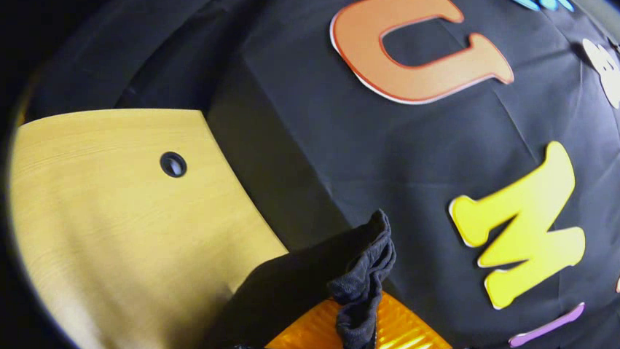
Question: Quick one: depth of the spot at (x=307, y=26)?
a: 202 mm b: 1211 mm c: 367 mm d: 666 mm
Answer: c

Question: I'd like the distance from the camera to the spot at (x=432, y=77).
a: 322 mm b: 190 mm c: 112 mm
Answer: a

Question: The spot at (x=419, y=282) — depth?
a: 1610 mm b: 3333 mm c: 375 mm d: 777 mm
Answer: c

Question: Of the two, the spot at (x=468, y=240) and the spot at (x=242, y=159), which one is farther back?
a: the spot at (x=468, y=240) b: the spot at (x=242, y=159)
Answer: b

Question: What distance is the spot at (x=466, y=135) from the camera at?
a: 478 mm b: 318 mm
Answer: b

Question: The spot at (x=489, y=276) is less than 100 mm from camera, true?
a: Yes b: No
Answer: b

